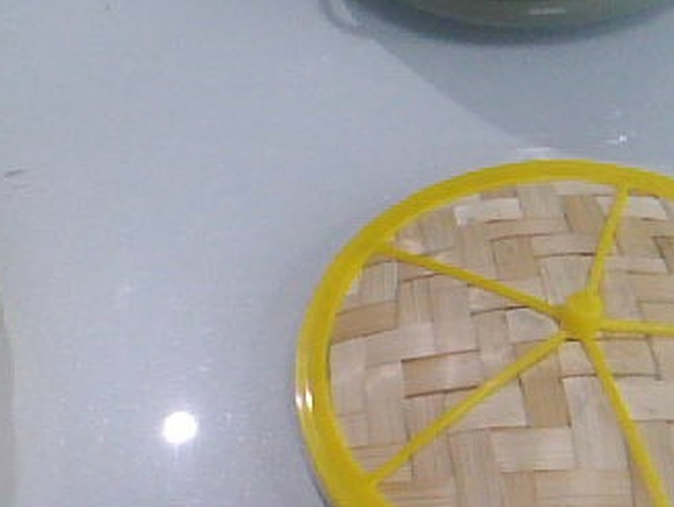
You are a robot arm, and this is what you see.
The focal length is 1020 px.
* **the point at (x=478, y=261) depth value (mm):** 421
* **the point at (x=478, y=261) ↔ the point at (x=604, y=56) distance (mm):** 184
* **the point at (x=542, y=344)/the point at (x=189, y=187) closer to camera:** point at (x=542, y=344)
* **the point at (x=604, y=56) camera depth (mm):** 547
